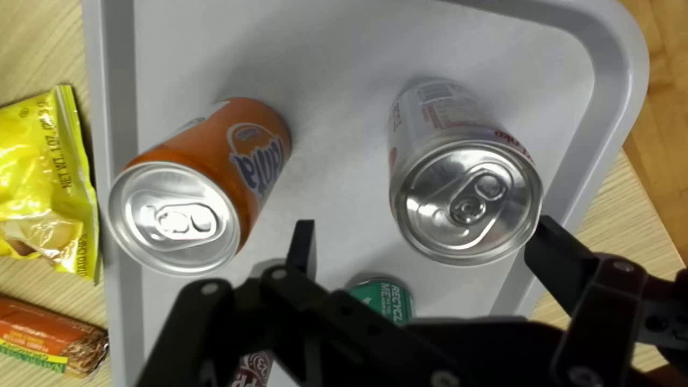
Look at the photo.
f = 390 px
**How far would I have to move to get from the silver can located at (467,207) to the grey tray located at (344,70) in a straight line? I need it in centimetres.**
I'd say 12.2 cm.

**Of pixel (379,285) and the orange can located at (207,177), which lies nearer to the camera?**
The orange can located at (207,177) is closer to the camera.

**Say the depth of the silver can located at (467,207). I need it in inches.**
5.8 in from the camera.

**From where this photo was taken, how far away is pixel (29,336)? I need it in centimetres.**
Its depth is about 31.1 cm.

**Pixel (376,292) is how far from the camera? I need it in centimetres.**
Looks like 27.0 cm.

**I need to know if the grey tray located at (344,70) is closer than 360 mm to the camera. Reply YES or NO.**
YES

